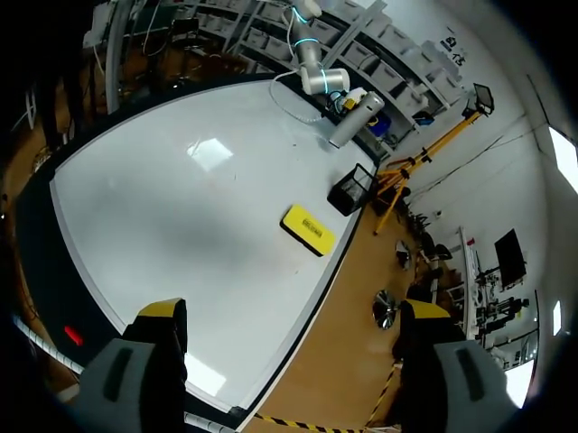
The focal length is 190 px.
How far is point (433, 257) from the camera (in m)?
1.551
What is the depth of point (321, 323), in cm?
114.8
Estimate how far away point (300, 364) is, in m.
0.947
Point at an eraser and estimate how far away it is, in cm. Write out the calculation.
Location: (308, 229)
Endpoints: (286, 211), (332, 249)
Apparent span = √((332 − 286)² + (249 − 211)²) = 60 px
Physical span ≈ 11.6 cm
Distance = focal length × physical span / apparent span = 190 × 11.6 / 60 = 36.7 cm
